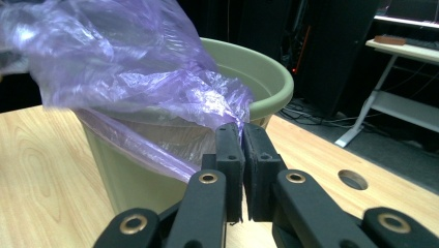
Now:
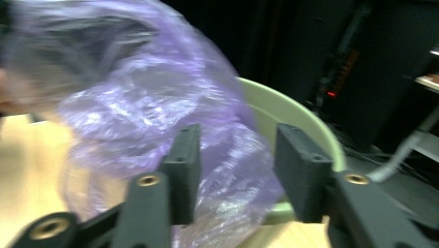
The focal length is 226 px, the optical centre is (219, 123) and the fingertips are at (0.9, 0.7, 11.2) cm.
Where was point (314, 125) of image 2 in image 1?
[275, 68]
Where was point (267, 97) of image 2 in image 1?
[232, 53]
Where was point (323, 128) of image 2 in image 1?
[283, 70]
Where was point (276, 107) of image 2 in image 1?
[241, 61]
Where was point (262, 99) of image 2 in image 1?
[226, 56]
